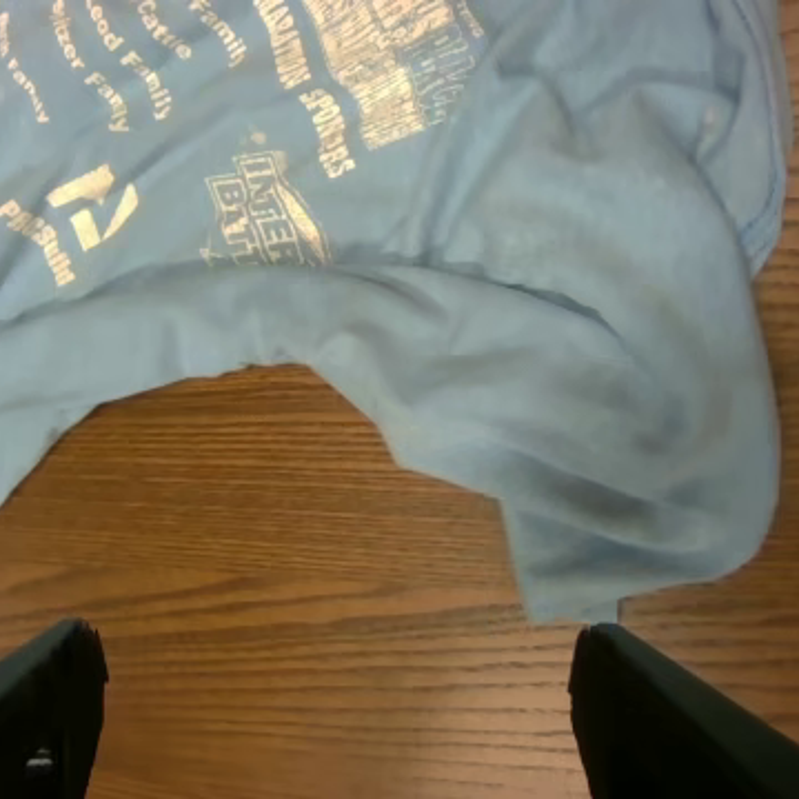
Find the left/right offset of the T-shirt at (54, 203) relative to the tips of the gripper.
Left 5.6 inches
